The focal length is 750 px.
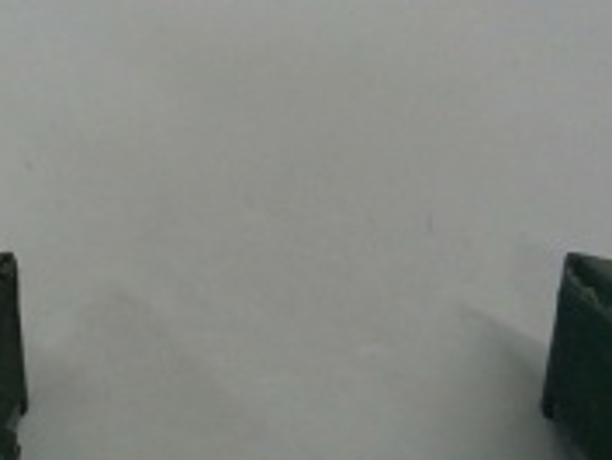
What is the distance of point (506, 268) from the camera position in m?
0.13

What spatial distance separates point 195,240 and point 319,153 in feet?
0.09

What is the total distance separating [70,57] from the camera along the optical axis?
13.9 cm

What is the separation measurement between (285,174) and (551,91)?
54 millimetres

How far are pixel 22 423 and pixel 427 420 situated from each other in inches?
2.34

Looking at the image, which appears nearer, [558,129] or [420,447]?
[420,447]

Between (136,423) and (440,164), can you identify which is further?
(440,164)

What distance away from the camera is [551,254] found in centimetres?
12.9

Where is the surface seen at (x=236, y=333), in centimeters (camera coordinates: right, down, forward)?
(-1.1, 1.6, 11.5)

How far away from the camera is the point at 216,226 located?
12.4 centimetres

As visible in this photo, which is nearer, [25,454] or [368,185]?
[25,454]

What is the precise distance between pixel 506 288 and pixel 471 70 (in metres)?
0.04

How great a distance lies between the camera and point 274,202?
5.01 inches

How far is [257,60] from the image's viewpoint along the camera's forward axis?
0.14 metres

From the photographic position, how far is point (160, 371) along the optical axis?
11.0 centimetres

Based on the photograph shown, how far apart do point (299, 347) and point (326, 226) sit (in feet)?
0.07

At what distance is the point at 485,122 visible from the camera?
0.463ft

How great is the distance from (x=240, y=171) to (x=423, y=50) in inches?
1.77

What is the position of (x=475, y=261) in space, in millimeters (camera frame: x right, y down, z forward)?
(27, 5, 127)

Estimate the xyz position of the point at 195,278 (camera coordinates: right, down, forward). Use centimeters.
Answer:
(-1.8, 0.8, 11.8)

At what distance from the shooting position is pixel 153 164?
0.13 metres
